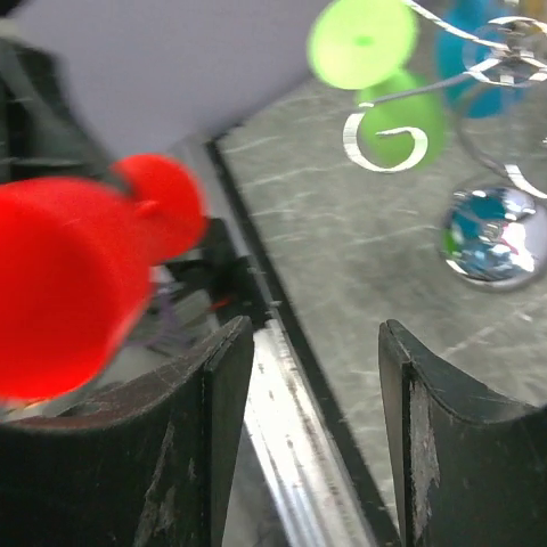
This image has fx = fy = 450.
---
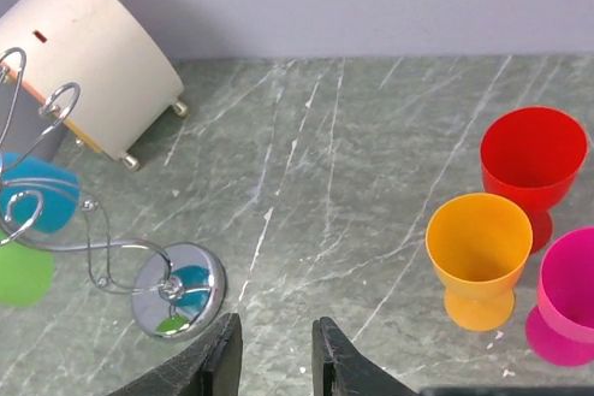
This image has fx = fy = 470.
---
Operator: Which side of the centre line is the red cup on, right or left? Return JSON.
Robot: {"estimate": "right"}
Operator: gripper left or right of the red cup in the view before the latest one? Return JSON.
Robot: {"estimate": "right"}
